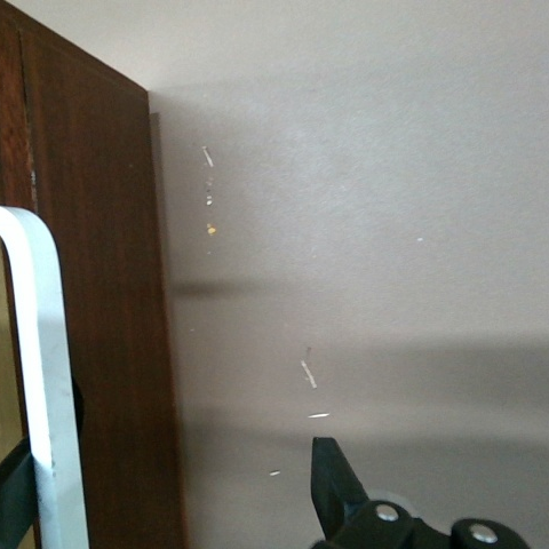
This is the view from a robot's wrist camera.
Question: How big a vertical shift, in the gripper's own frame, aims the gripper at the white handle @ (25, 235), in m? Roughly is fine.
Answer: Offset is 0.08 m up.

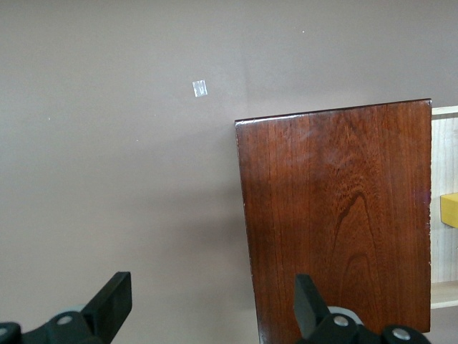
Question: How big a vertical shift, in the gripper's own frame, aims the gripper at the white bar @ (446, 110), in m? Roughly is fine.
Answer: Offset is 0.13 m up.

